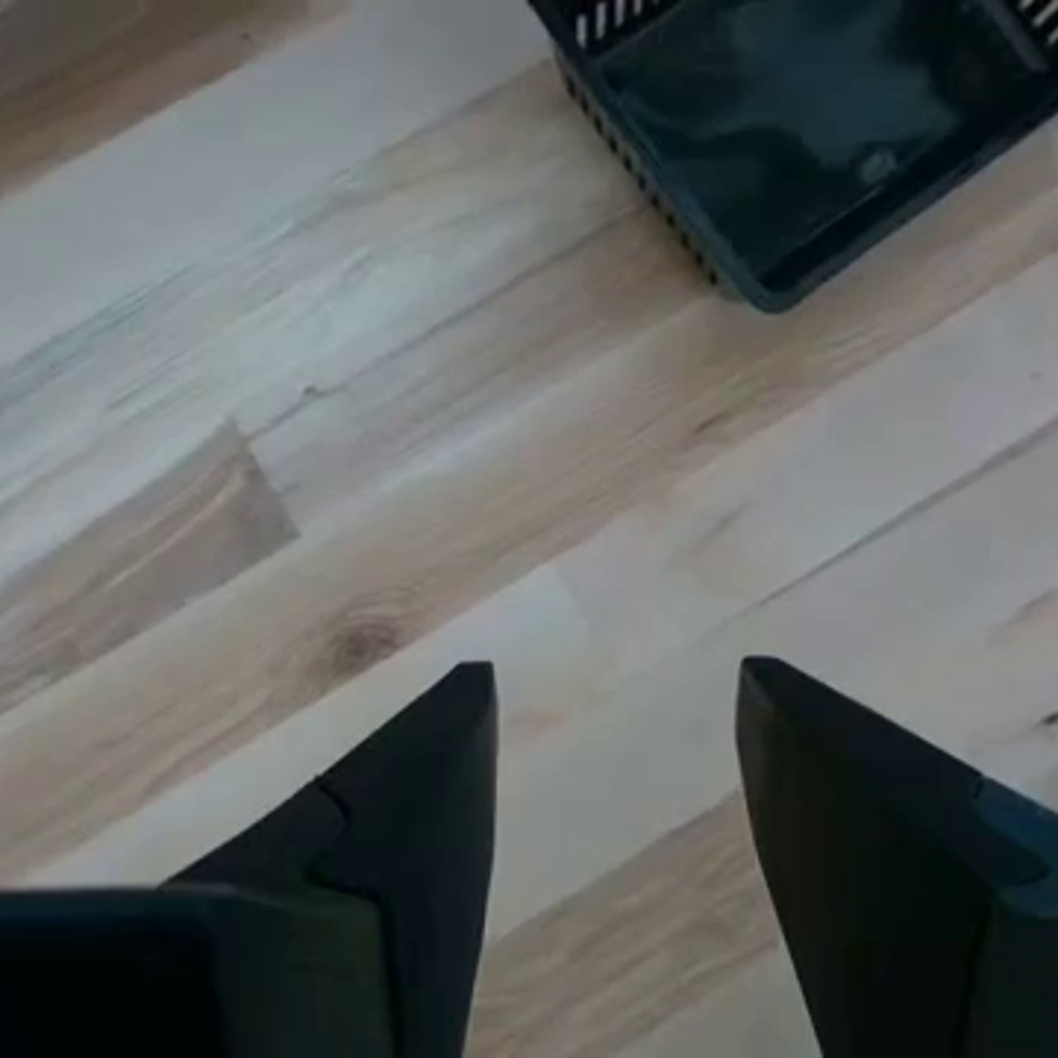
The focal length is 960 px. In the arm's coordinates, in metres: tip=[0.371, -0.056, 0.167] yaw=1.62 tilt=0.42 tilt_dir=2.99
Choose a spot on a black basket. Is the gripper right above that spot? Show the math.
Black basket: at (797, 116)
Going straight down, the gripper lands at: (513, 639)
Offset right in the image ≈ 0.088 m
Offset up in the image ≈ 0.161 m
Image right, in the arm's axes = (cos(yaw), sin(yaw)) = (cos(1.62), sin(1.62)) = (-0.049, 0.999)
Image up, in the arm's axes = (-sin(yaw), cos(yaw)) = (-0.999, -0.049)
Move = offset right · image right + offset up · image up = 0.088 · (-0.049, 0.999) + 0.161 · (-0.999, -0.049) = (-0.165, 0.080) m
New position = tip + move = (0.371, -0.056) + (-0.165, 0.080) = (0.206, 0.024) m
Length of the move = √((-0.165)² + 0.080²) = 0.183 m
Lined up (within 0.02 m)? 0.183 ≥ 0.02, so no
